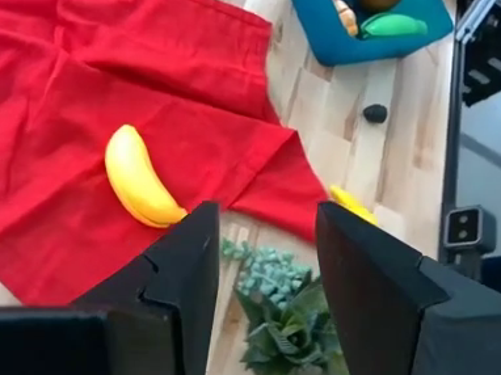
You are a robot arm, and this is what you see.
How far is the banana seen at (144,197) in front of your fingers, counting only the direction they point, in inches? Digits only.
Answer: 8.6
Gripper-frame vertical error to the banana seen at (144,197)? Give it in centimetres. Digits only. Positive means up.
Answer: -10.1
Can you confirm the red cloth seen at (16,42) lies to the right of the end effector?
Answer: No.
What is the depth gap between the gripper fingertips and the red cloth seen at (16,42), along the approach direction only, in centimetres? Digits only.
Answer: 27.8
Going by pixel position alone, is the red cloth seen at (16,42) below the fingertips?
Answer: No.
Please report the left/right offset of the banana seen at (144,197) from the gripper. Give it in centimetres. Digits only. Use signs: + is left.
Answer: 8.6
